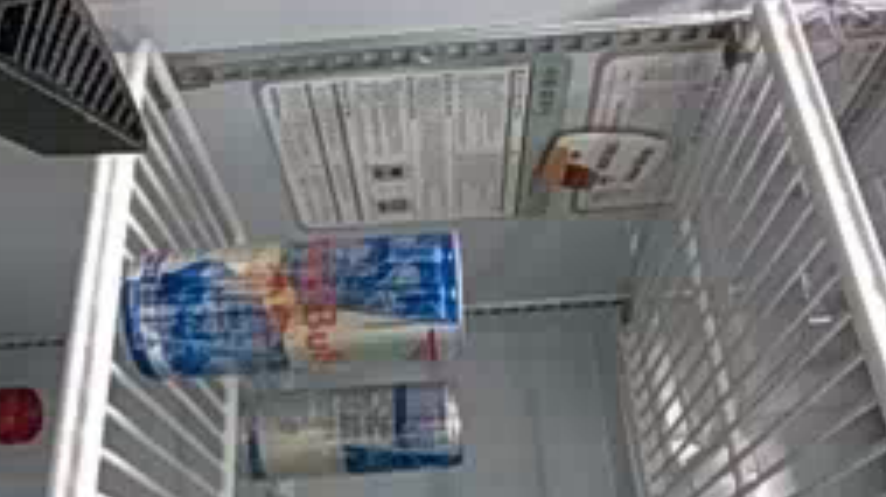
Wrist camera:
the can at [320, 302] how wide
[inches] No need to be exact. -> 2 inches
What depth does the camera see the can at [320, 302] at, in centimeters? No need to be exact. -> 29 centimeters
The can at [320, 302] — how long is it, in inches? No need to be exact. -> 5 inches
